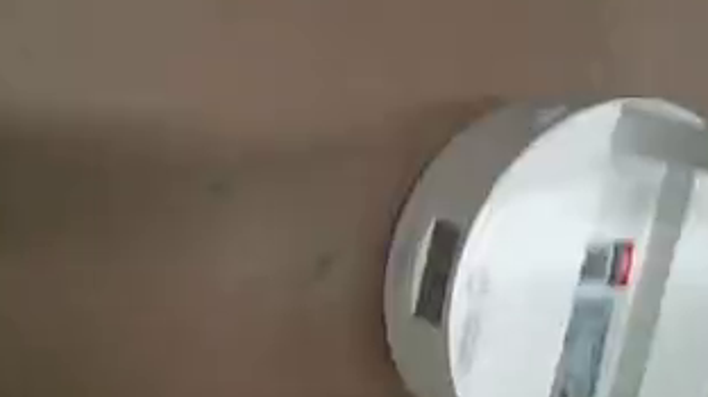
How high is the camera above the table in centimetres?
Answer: The camera is at 22.4 centimeters.
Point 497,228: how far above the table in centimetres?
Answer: Its height is 3.6 centimeters.
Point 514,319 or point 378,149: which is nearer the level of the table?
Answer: Point 378,149 is lower.
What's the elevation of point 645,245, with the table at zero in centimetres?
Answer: Its height is 2.8 centimeters.
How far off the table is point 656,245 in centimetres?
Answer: Its height is 3.0 centimeters.
